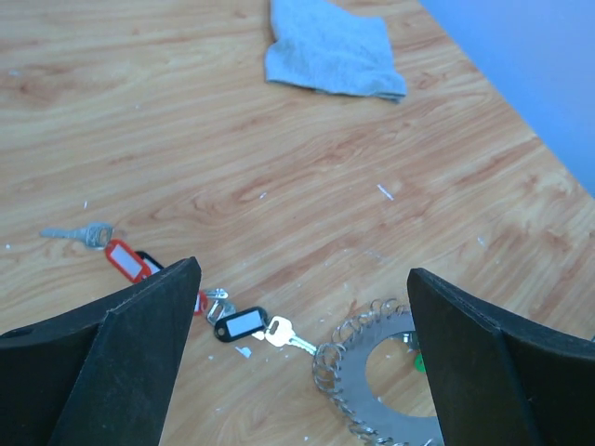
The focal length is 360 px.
If this photo were mirrored horizontally, which would appear on the left, the bare key at (280, 334) or the red-tagged key at (121, 255)?

The bare key.

If this photo were rotated 90 degrees clockwise, would the bare key at (280, 334) end up below or above the red-tagged key at (121, 255)?

Below.

